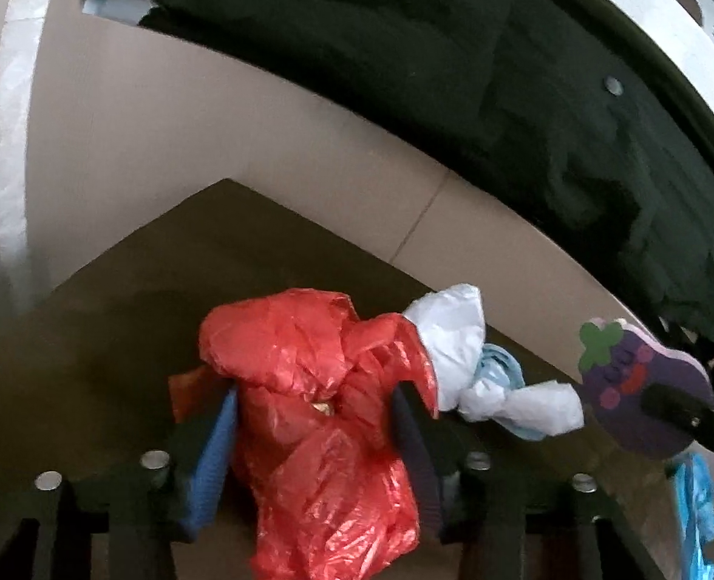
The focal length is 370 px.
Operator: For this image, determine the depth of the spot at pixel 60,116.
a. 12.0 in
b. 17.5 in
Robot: a
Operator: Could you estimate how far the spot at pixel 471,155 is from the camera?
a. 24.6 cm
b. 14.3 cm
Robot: a
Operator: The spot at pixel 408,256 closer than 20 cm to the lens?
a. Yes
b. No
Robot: b
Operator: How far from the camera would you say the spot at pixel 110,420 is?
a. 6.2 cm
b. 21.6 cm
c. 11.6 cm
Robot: c
